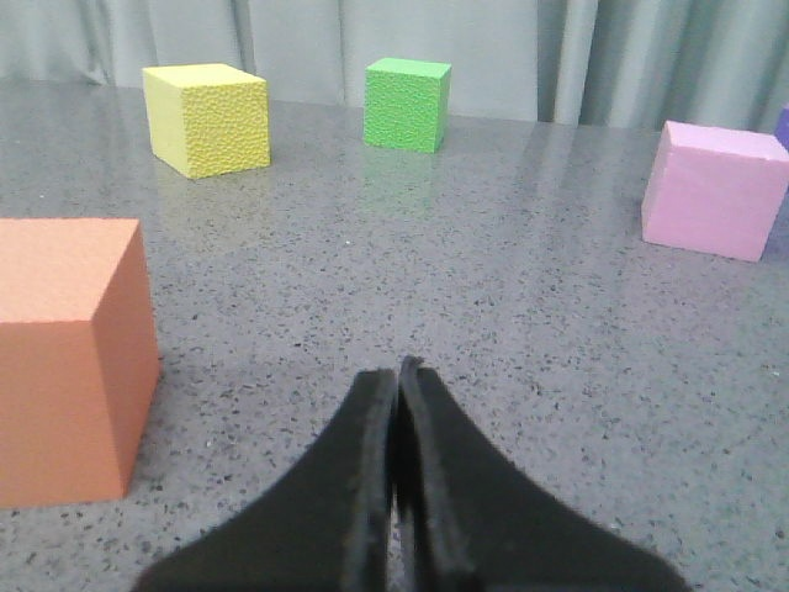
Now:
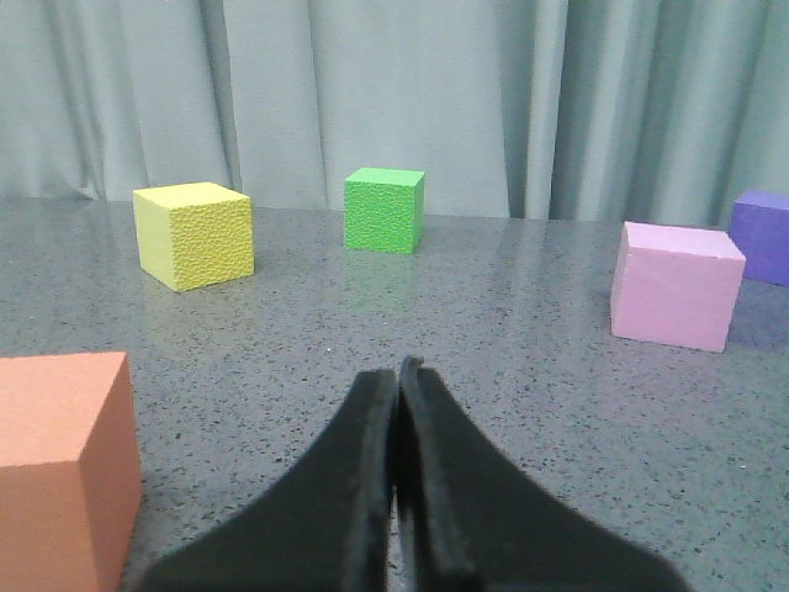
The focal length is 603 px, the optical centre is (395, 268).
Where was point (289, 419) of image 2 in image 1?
[307, 307]
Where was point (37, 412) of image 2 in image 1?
[46, 272]
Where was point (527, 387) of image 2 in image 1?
[552, 288]
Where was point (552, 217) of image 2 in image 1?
[583, 123]
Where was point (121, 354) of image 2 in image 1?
[133, 221]
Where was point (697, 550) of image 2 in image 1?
[726, 451]
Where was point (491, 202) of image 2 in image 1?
[519, 104]
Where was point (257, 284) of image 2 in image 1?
[272, 175]
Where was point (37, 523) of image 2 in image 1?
[49, 384]
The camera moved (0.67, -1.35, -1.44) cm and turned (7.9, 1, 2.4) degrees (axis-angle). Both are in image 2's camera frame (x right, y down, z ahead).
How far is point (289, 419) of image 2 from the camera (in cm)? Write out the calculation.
In image 1: (307, 307)
Lens distortion: small
With the camera's turn undone = (307, 307) rotated by (-7.9, -1, -2.4) degrees = (298, 396)
Parallax in y = 396 − 419 = -23 px
Pixels from centre = 396 − 268 = 128 px
Depth = (focal length × move down − pixels from centre × move ahead) ÷ parallax = (603 × (-1.35) − 128 × (-1.44)) ÷ (-23) = (-814.05 − (-184.32)) ÷ (-23) = -629.73 ÷ (-23) = 27.4 cm
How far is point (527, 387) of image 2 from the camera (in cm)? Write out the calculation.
In image 1: (552, 288)
Lens distortion: small
With the camera's turn undone = (552, 288) rotated by (-7.9, -1, -2.4) degrees = (545, 365)
Parallax in y = 365 − 387 = -22 px
Pixels from centre = 365 − 268 = 97 px
Depth = (focal length × move down − pixels from centre × move ahead) ÷ parallax = (603 × (-1.35) − 97 × (-1.44)) ÷ (-22) = (-814.05 − (-139.68)) ÷ (-22) = -674.37 ÷ (-22) = 30.7 cm
